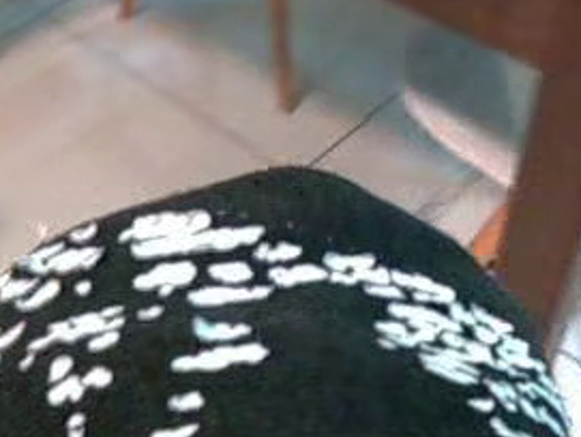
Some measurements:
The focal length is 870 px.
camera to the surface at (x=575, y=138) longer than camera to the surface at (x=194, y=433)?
Yes.
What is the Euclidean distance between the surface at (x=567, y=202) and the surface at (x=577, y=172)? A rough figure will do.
22mm.
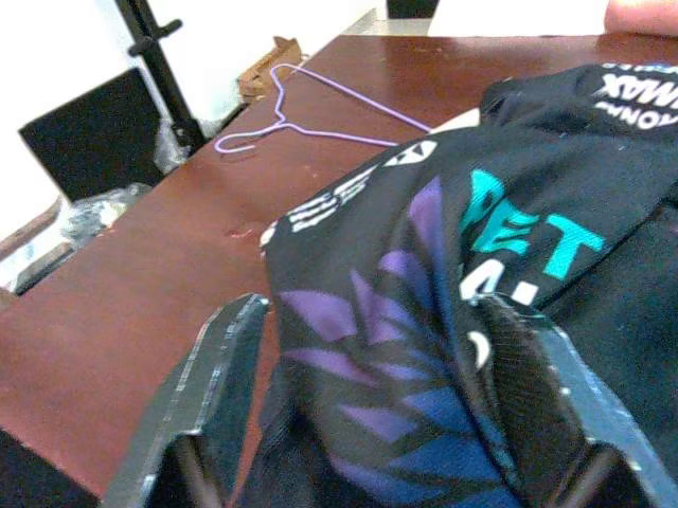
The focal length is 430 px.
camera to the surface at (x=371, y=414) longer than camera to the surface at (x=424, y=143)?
No.
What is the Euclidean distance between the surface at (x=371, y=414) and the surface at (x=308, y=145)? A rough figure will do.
429mm.
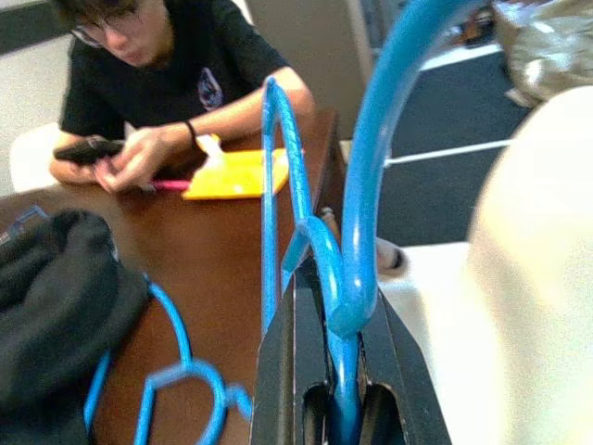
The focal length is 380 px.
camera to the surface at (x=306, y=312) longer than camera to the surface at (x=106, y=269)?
No.
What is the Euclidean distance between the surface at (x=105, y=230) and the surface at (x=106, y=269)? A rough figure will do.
61mm.
